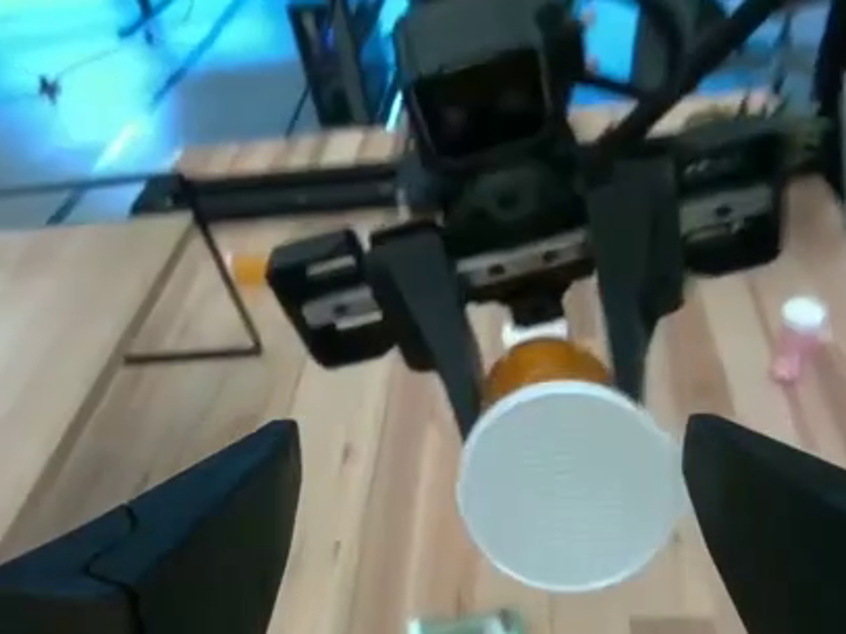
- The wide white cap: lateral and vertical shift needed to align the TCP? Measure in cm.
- right: 1.8 cm / down: 2.0 cm
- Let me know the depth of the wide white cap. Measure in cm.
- roughly 13.7 cm
